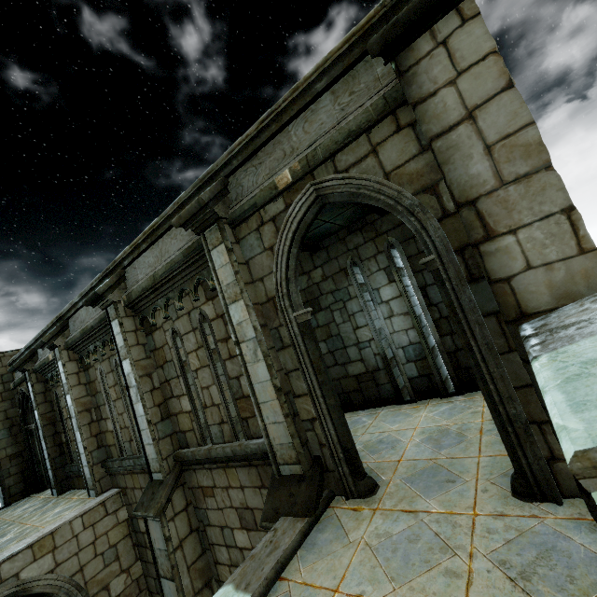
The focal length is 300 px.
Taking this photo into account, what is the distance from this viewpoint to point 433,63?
2.68 m

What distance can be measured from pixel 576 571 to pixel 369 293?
5.28m

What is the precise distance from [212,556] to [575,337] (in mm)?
7452

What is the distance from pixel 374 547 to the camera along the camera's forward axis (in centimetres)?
296

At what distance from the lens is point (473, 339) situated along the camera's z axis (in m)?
2.97

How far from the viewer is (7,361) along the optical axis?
12.3 metres

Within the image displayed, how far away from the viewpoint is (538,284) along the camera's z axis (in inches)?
94.7

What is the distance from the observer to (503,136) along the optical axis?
96.2 inches

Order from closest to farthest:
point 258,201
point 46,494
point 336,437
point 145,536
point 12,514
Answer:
point 336,437 → point 258,201 → point 145,536 → point 12,514 → point 46,494

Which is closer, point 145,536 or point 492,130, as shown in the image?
point 492,130

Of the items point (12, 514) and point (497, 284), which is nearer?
point (497, 284)

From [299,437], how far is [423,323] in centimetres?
395

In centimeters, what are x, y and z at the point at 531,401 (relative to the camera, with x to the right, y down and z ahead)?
(218, 97, 280)

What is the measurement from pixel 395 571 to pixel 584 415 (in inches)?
104

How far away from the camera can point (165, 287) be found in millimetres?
5969

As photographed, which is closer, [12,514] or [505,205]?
[505,205]

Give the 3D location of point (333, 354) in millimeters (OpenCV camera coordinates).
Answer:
(895, 1445, 7641)

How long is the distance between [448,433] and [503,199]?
3.74 metres

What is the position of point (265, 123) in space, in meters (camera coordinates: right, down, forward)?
(-0.46, -2.44, 4.17)

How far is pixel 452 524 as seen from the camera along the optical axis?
2893 mm

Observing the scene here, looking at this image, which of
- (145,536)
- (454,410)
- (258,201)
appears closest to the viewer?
(258,201)

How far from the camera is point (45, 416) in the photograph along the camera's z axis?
10156 mm

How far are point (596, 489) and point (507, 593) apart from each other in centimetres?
223
